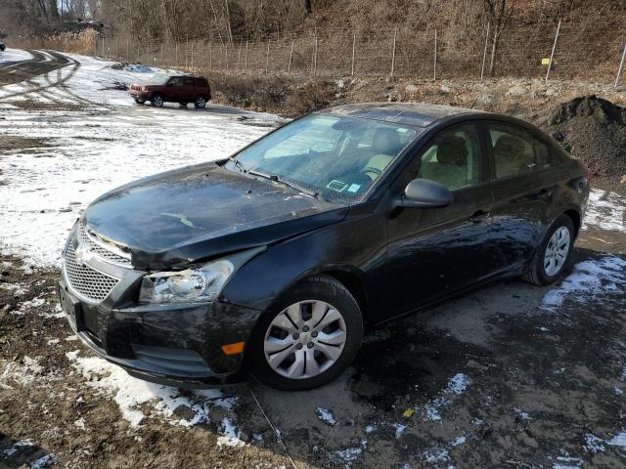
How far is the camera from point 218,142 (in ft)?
42.0

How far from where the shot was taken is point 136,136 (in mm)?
12859

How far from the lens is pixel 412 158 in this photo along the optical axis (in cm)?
341

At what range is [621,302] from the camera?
4461 millimetres

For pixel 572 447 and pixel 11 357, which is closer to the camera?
pixel 572 447

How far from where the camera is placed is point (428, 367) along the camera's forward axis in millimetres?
3379

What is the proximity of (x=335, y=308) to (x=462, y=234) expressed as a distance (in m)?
1.25

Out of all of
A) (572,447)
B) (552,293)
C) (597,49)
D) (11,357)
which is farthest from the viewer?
(597,49)

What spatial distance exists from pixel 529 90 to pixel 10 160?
15971 millimetres

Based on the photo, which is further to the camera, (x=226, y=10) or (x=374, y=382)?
(x=226, y=10)

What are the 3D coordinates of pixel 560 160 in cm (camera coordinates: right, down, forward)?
(230, -69, 468)

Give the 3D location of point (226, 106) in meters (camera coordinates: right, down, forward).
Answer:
(-4.36, -6.48, 25.41)

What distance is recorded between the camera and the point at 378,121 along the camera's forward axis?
3.86 meters

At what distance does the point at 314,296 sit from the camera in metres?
2.87

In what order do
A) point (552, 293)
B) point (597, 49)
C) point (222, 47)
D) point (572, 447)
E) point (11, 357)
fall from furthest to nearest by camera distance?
point (222, 47)
point (597, 49)
point (552, 293)
point (11, 357)
point (572, 447)

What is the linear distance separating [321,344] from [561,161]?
3.12m

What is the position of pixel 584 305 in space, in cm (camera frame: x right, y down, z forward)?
(237, 62, 441)

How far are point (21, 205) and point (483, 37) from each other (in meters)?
21.2

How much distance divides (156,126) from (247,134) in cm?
295

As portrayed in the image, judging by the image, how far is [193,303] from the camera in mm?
2590

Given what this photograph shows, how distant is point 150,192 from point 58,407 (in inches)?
56.7

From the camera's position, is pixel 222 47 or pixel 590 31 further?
pixel 222 47

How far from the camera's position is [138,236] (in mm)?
2773
